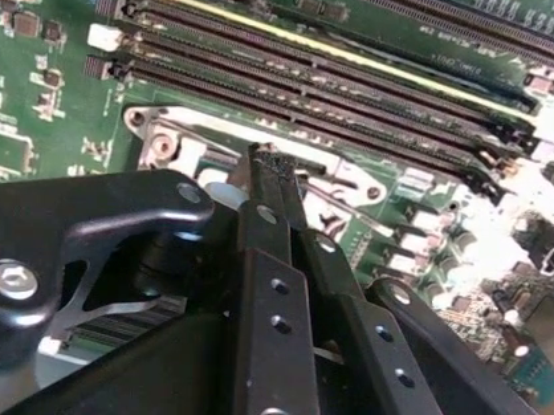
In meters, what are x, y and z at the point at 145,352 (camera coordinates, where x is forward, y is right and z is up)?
(0.073, -0.019, -0.021)

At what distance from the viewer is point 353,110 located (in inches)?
7.39

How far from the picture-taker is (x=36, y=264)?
73mm

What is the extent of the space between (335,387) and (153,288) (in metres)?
0.043

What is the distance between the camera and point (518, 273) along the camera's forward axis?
0.228 m

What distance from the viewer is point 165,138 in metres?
0.186

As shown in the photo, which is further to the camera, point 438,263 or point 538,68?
point 438,263

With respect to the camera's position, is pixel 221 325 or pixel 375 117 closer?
pixel 221 325

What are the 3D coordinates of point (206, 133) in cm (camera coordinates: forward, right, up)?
(19.1, -2.6, 2.7)

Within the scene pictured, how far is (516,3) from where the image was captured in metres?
0.178

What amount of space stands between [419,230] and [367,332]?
127 millimetres

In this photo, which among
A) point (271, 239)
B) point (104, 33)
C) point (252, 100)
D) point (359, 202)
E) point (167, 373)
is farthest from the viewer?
point (359, 202)

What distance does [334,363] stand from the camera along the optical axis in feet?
0.302

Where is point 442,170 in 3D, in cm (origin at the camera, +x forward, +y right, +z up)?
(19.9, 6.0, 1.4)

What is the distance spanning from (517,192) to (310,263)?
0.109 m

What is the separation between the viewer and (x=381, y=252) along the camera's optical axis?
22.0 centimetres

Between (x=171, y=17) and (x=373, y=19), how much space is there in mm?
66

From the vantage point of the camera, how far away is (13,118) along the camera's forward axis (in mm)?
188

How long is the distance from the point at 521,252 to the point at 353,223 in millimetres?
71

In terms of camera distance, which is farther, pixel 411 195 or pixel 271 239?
pixel 411 195

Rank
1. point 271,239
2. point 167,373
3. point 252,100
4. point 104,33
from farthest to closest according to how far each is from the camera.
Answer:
point 252,100, point 104,33, point 271,239, point 167,373

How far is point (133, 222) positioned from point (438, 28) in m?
0.132

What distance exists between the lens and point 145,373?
2.74 inches
